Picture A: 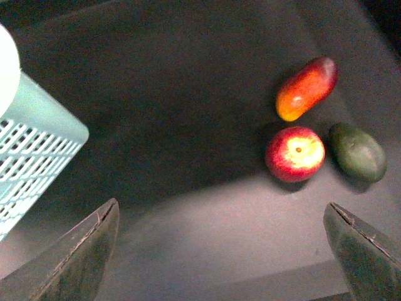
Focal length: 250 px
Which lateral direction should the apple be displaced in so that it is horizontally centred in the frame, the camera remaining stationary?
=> Left.
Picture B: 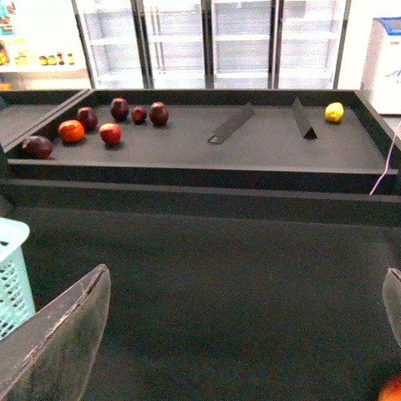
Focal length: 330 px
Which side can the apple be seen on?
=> Left.
